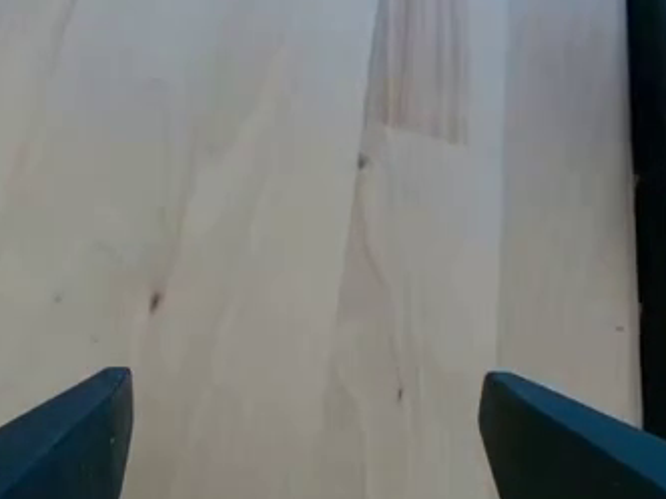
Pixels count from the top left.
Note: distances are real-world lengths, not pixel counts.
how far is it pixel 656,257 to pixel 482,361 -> Roughly 0.076 meters.
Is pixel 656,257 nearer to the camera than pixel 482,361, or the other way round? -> I'd say pixel 482,361.
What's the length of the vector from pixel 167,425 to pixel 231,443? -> approx 0.017 meters
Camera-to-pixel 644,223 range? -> Estimated at 0.230 meters.
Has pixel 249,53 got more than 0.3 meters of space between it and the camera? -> no
